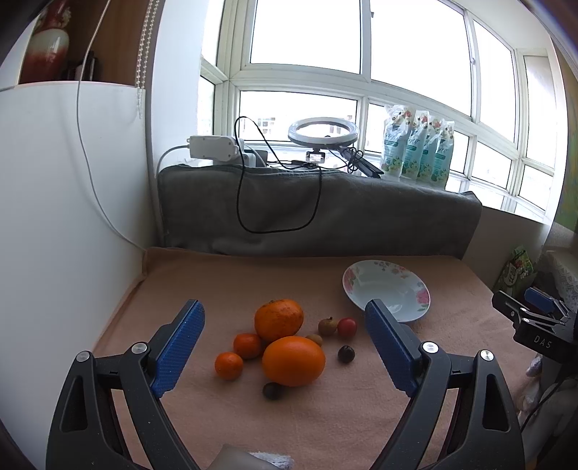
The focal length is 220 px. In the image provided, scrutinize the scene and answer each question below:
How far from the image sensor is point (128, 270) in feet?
1.14

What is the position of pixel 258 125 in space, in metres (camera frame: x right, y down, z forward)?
(-0.162, -0.599, 1.101)

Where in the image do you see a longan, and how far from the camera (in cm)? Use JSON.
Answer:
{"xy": [327, 326], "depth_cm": 31.2}

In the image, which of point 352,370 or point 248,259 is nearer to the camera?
point 352,370

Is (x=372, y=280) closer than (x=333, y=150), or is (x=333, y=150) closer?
(x=372, y=280)

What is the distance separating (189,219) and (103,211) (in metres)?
0.20

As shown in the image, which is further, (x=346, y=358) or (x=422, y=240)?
(x=422, y=240)

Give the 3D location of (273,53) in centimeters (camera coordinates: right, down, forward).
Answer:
(-7.4, -95.8, 88.5)

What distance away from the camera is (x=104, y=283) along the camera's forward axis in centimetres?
26.6

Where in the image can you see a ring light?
[323, 132]

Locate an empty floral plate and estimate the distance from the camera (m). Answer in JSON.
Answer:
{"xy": [386, 290], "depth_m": 0.411}

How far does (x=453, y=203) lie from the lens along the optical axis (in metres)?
0.45

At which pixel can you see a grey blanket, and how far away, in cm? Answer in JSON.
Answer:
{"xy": [325, 213], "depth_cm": 44.1}

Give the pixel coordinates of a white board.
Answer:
(64,203)

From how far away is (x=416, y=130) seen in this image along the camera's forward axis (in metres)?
0.55

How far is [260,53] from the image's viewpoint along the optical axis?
2.886ft

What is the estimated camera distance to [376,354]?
28.1 centimetres

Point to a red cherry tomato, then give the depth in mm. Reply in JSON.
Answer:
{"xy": [347, 327], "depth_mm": 308}

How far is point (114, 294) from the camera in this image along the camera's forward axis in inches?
11.49

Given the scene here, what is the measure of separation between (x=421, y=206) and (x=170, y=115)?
0.64 m

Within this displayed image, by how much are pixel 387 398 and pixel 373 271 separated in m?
0.27

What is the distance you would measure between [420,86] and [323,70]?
0.64 meters

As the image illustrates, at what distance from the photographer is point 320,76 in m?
0.93
